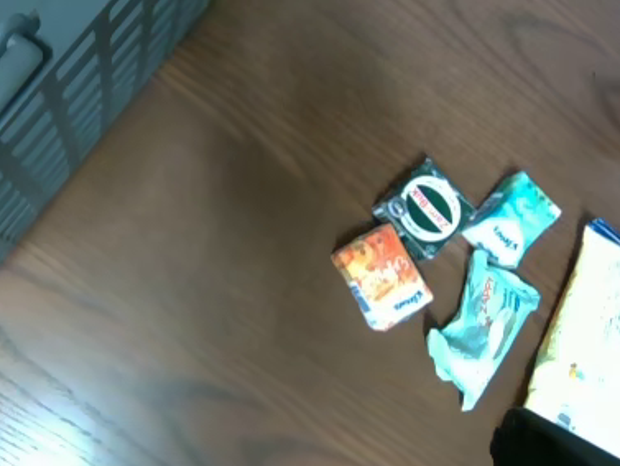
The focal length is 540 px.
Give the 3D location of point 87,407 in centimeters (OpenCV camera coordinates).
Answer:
(-17.1, 13.5, 38.8)

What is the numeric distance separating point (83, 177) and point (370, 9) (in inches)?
11.98

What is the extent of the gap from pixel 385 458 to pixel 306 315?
0.136 metres

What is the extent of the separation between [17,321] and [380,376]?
11.79 inches

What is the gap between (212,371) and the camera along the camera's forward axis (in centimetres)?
42.1

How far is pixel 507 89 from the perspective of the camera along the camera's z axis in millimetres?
543

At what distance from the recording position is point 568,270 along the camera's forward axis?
0.530 metres

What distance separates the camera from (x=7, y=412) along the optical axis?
14.57 inches

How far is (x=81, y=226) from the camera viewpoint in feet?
1.335

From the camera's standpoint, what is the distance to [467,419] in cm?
47.9

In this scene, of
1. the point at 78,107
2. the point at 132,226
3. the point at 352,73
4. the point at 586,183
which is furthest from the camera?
the point at 586,183

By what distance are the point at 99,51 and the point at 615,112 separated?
0.520 meters

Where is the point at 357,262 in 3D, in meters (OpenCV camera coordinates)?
(0.037, 0.024, 0.442)

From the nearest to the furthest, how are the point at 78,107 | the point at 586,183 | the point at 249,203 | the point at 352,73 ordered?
the point at 78,107, the point at 249,203, the point at 352,73, the point at 586,183

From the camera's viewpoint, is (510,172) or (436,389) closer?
(436,389)

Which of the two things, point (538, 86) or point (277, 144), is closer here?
point (277, 144)

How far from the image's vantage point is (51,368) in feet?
1.262

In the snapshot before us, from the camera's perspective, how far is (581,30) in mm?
578

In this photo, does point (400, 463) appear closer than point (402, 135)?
Yes

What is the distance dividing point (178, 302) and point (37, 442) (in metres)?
0.151

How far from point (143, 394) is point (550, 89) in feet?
1.546

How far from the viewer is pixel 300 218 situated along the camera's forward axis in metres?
0.462

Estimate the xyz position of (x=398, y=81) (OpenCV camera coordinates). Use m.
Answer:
(0.079, -0.138, 0.510)
